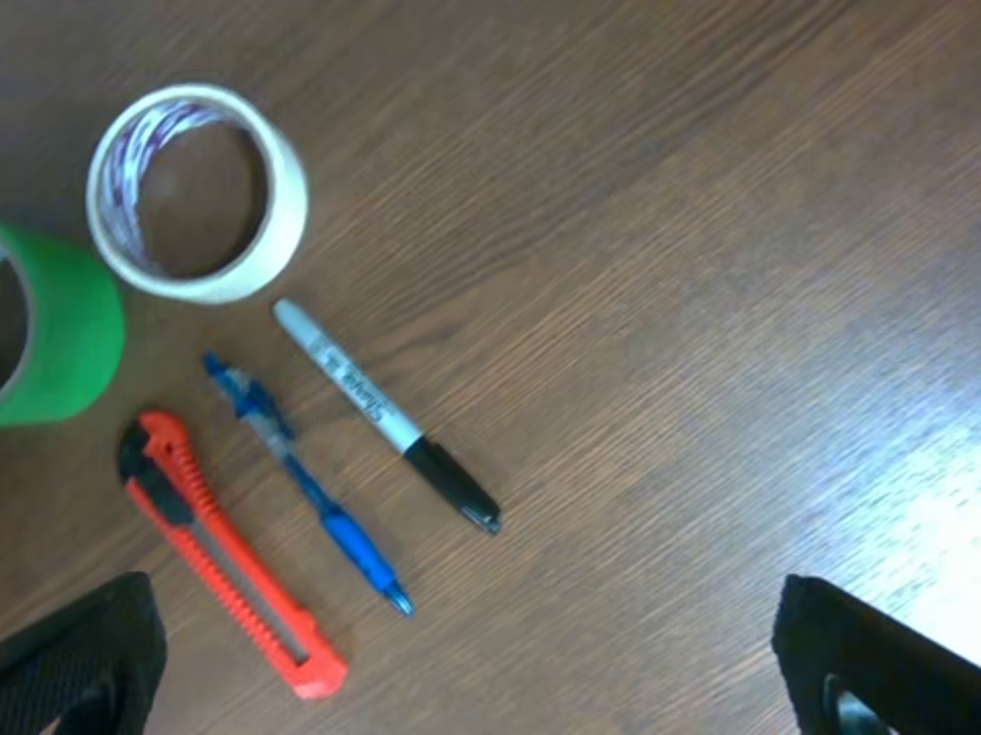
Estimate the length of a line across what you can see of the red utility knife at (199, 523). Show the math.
Real span ≈ 14.9 cm
Opposite edges: (131, 423), (319, 698)
Span in the image = √((319 - 131)² + (698 - 423)²) = 333 px
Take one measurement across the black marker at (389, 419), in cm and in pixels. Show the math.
Real span ≈ 13.6 cm
Opposite edges: (276, 306), (499, 528)
Span in the image = √((499 - 276)² + (528 - 306)²) = 315 px
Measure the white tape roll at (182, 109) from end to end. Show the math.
Real span ≈ 9.4 cm
Opposite edges: (88, 174), (304, 210)
Span in the image = √((304 - 88)² + (210 - 174)²) = 219 px
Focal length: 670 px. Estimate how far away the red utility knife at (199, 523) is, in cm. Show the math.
Depth = focal length × real span / span in the image = 670 × 14.9 / 333 = 30.0 cm
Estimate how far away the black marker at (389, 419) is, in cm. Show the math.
Depth = focal length × real span / span in the image = 670 × 13.6 / 315 = 28.9 cm
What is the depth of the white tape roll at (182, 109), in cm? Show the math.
Depth = focal length × real span / span in the image = 670 × 9.4 / 219 = 28.8 cm
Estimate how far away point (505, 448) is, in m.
0.285
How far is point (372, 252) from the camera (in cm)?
29.4
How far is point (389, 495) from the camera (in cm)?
29.1
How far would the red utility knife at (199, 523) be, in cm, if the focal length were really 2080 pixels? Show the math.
Depth = focal length × real span / span in the image = 2080 × 14.9 / 333 = 93.1 cm
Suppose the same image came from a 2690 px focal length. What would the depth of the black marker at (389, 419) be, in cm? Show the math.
Depth = focal length × real span / span in the image = 2690 × 13.6 / 315 = 116.1 cm
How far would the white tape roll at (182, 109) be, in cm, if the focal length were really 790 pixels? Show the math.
Depth = focal length × real span / span in the image = 790 × 9.4 / 219 = 33.9 cm
